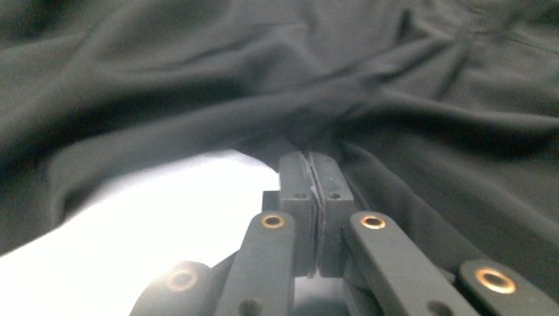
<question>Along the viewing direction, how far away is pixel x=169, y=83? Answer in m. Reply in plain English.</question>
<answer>The distance between the lens and pixel x=169, y=83 is 0.119 meters.</answer>
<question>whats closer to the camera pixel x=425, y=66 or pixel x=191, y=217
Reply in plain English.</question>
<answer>Of the two, pixel x=425, y=66 and pixel x=191, y=217, the one nearest the camera is pixel x=191, y=217.</answer>
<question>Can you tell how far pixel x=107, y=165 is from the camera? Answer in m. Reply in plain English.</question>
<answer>Pixel x=107, y=165 sits 0.101 meters from the camera.</answer>
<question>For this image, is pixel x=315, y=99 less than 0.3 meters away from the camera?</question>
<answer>Yes</answer>
